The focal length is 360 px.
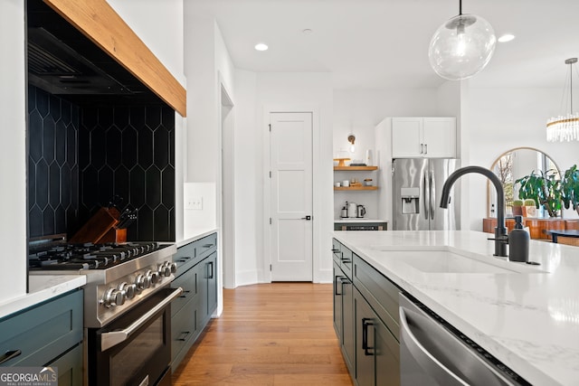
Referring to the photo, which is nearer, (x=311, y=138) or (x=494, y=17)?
(x=494, y=17)

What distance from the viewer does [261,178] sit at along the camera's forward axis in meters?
4.96

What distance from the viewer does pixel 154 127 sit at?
2.53 m

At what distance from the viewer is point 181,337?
2.23 m

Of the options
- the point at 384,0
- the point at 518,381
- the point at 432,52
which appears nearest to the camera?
the point at 518,381

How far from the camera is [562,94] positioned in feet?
18.6

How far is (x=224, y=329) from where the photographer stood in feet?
10.4

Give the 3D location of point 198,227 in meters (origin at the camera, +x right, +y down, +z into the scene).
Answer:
(-0.83, 0.32, 3.35)

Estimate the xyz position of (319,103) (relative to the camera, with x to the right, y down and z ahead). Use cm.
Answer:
(41, -122, 497)

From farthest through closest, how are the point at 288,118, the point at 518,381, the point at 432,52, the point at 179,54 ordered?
1. the point at 288,118
2. the point at 179,54
3. the point at 432,52
4. the point at 518,381

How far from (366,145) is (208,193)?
3.23 m

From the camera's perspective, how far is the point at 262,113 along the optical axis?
195 inches

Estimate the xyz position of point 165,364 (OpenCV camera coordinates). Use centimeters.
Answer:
(-63, 87, 184)

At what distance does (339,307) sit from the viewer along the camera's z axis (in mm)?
2502

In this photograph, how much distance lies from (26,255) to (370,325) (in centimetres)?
125

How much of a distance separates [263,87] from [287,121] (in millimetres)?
571

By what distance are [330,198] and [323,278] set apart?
3.59 feet

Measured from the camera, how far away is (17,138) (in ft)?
3.22

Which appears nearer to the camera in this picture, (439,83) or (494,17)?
(494,17)

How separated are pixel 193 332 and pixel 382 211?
11.8ft

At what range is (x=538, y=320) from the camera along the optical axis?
0.67m

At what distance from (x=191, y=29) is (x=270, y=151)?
6.23 feet
